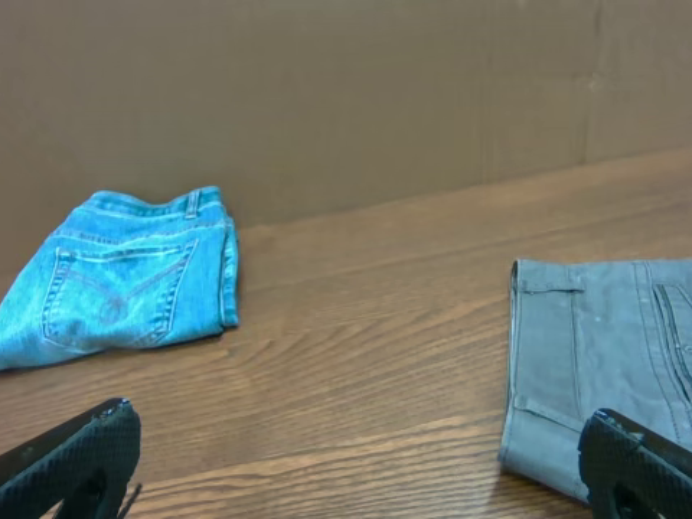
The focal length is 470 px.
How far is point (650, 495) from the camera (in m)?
0.074
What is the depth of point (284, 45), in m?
0.511
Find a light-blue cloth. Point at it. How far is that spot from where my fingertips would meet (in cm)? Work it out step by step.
Where the fingertips would meet: at (359, 426), depth ≈ 9.5 cm
Light-blue cloth: at (126, 281), depth ≈ 45.4 cm
Ahead = object depth - fingertip depth = 45.4 - 9.5 = 35.9 cm
Right of the fingertips ≈ -23.1 cm
Down from the fingertips ≈ -1.3 cm
Distance = √(ahead² + right² + down²) = √(35.9² + (-23.1)² + (-1.3)²) = 42.7 cm
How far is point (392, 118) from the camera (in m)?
0.571
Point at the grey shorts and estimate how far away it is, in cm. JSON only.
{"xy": [676, 343], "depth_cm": 33.0}
